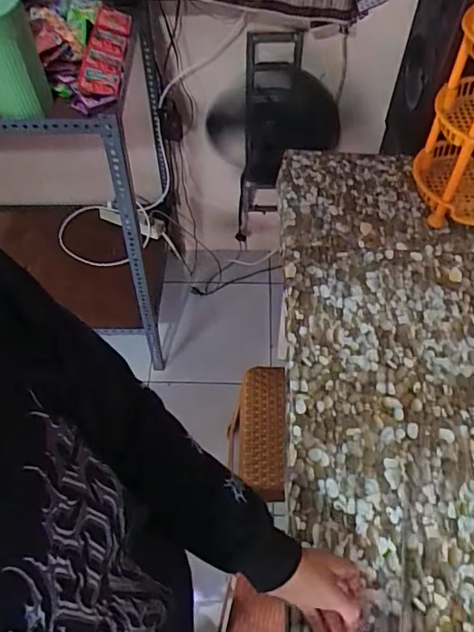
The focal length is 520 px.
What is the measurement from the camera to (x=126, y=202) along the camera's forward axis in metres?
1.043

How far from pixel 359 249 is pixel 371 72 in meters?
0.652

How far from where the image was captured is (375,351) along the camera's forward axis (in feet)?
2.882

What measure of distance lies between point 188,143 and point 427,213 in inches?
30.95

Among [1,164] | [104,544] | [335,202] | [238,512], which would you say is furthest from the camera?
[1,164]

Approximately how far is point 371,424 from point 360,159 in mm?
607

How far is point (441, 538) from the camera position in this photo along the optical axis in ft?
2.370

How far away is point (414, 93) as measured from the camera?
1193 millimetres

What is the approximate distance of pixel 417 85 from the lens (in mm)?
1170

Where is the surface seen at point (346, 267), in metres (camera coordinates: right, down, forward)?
(0.205, -0.092, 0.975)

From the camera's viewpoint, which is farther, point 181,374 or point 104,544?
point 181,374

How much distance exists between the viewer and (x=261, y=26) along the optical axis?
1.279m

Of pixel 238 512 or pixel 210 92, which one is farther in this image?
pixel 210 92

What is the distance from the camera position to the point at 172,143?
5.035 ft

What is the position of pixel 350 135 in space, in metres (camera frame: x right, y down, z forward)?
(0.345, -0.548, 1.569)

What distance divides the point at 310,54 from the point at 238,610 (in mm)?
1282

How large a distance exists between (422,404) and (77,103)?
0.796 m

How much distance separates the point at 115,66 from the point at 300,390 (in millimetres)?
702

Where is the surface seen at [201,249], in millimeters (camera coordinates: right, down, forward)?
(-127, -236, 1815)

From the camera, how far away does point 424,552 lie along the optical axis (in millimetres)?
713

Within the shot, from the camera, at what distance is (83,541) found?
0.922 ft

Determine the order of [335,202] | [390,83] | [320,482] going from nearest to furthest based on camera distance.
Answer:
1. [320,482]
2. [335,202]
3. [390,83]

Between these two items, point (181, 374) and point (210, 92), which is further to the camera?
point (181, 374)
